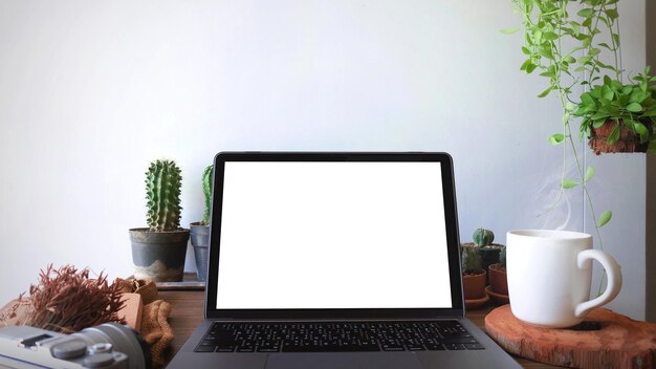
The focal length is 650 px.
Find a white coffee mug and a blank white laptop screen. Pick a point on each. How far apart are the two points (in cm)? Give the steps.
White coffee mug: at (555, 277), depth ≈ 68.9 cm
Blank white laptop screen: at (331, 237), depth ≈ 78.9 cm
Offset in the image plane ≈ 24.1 cm
Depth offset = 78.9 - 68.9 = 10.0 cm
Straight-line distance = √(offset in the image plane² + depth offset²) = √(24.1² + 10.0²) = 26.1 cm
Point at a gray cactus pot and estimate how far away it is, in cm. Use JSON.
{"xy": [158, 254], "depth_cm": 91.4}
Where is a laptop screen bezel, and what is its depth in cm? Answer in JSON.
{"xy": [333, 311], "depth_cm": 75.4}
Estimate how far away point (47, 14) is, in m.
1.00
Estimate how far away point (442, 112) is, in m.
1.01
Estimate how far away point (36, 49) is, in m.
1.00
